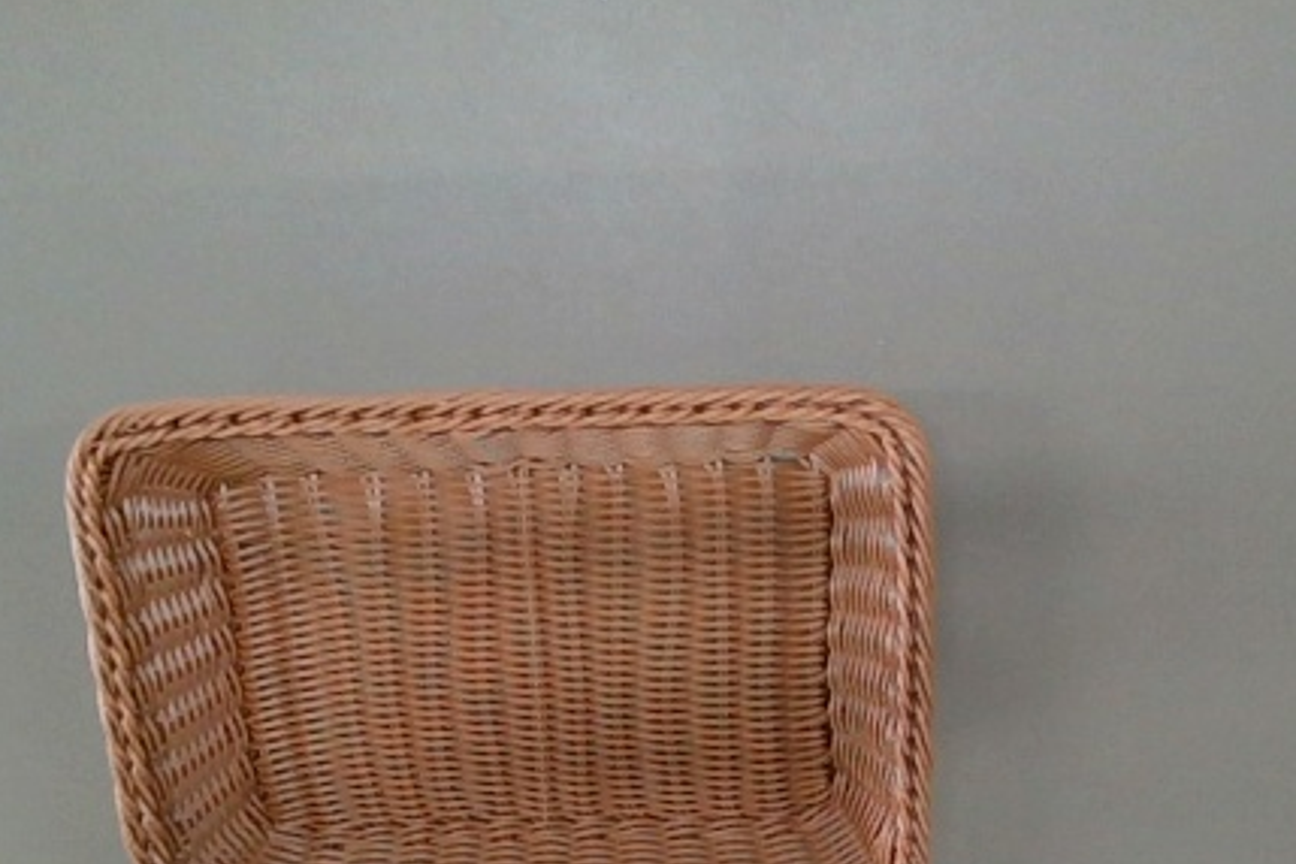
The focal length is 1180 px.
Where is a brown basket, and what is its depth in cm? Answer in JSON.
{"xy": [466, 669], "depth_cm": 53.9}
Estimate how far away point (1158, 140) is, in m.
0.491
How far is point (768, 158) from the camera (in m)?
0.491
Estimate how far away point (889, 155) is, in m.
0.491
